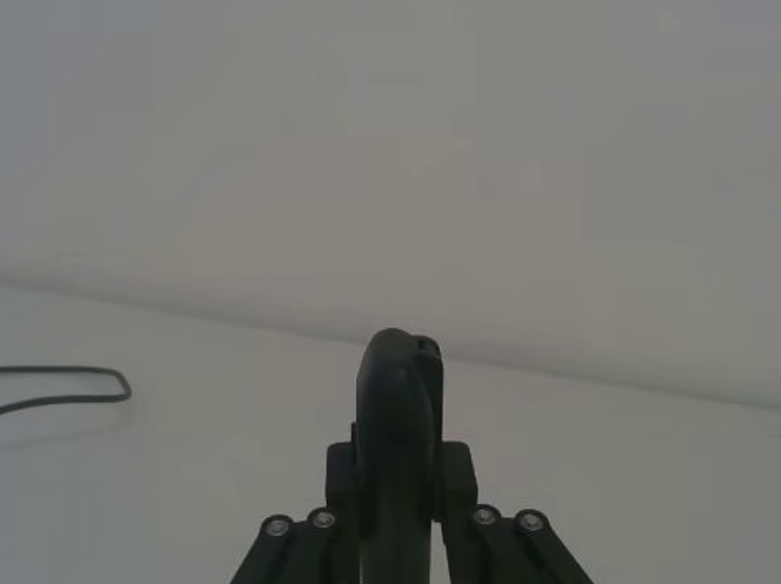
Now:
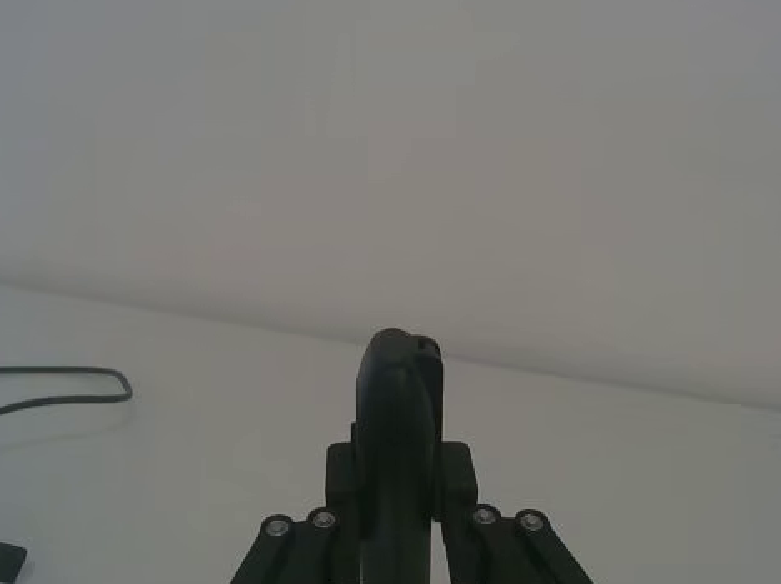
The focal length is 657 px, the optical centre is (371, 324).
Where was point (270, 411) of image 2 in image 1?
[268, 411]
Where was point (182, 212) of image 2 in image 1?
[181, 212]
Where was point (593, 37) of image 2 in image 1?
[592, 36]
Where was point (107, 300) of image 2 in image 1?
[106, 300]
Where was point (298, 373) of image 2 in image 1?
[297, 373]
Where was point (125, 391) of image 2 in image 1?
[124, 391]
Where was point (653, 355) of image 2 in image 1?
[653, 354]
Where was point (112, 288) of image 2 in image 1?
[111, 289]
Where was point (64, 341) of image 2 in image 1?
[62, 342]
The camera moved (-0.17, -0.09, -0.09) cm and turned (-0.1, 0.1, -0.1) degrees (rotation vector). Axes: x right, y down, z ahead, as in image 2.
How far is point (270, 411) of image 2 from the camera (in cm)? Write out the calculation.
In image 1: (268, 411)
Lens distortion: small
Corrected for the turn = (268, 411) rotated by (0.1, -0.1, 0.1) degrees = (267, 410)
Disparity in x = 267 − 270 = -3 px, too small to triangulate
Depth ≈ 49.9 cm
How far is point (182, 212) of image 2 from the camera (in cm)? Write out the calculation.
In image 1: (181, 212)
Lens distortion: small
Corrected for the turn = (181, 212) rotated by (0.1, -0.1, 0.1) degrees = (180, 210)
Disparity in x = 180 − 182 = -2 px, too small to triangulate
Depth ≈ 64.2 cm
